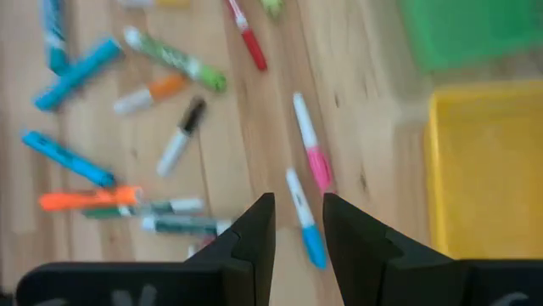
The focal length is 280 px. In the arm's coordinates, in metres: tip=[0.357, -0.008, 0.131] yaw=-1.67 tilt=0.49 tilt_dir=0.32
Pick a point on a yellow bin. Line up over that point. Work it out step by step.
Yellow bin: at (484, 161)
Going straight down, the gripper lands at: (318, 189)
Error right in the picture ≈ 0.132 m
Error up in the picture ≈ 0.023 m
Picture right, in the arm's axes = (cos(yaw), sin(yaw)) = (cos(-1.67), sin(-1.67)) = (-0.099, -0.995)
Picture up, in the arm's axes = (-sin(yaw), cos(yaw)) = (0.995, -0.099)
Move = error right × picture right + error up × picture up = 0.132 × (-0.099, -0.995) + 0.023 × (0.995, -0.099) = (0.010, -0.134) m
Goal = tip + move = (0.357, -0.008) + (0.010, -0.134) = (0.367, -0.142) m
Distance to move = √(0.010² + (-0.134)²) = 0.134 m
Lined up before moving (within 0.02 m)? 0.134 ≥ 0.02, so no
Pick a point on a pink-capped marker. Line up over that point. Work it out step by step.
Pink-capped marker: at (309, 139)
Going straight down, the gripper lands at: (318, 189)
Error right in the picture ≈ -0.006 m
Error up in the picture ≈ 0.045 m
Picture right, in the arm's axes = (cos(yaw), sin(yaw)) = (cos(-1.67), sin(-1.67)) = (-0.099, -0.995)
Picture up, in the arm's axes = (-sin(yaw), cos(yaw)) = (0.995, -0.099)
Move = error right × picture right + error up × picture up = -0.006 × (-0.099, -0.995) + 0.045 × (0.995, -0.099) = (0.045, 0.002) m
Goal = tip + move = (0.357, -0.008) + (0.045, 0.002) = (0.402, -0.006) m
Distance to move = √(0.045² + 0.002²) = 0.045 m
Lined up before moving (within 0.02 m)? 0.045 ≥ 0.02, so no
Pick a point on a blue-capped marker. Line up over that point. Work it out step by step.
Blue-capped marker: at (303, 218)
Going straight down, the gripper lands at: (318, 189)
Error right in the picture ≈ -0.013 m
Error up in the picture ≈ -0.025 m
Picture right, in the arm's axes = (cos(yaw), sin(yaw)) = (cos(-1.67), sin(-1.67)) = (-0.099, -0.995)
Picture up, in the arm's axes = (-sin(yaw), cos(yaw)) = (0.995, -0.099)
Move = error right × picture right + error up × picture up = -0.013 × (-0.099, -0.995) + (-0.025) × (0.995, -0.099) = (-0.024, 0.015) m
Goal = tip + move = (0.357, -0.008) + (-0.024, 0.015) = (0.333, 0.007) m
Distance to move = √((-0.024)² + 0.015²) = 0.028 m
Lined up before moving (within 0.02 m)? 0.028 ≥ 0.02, so no
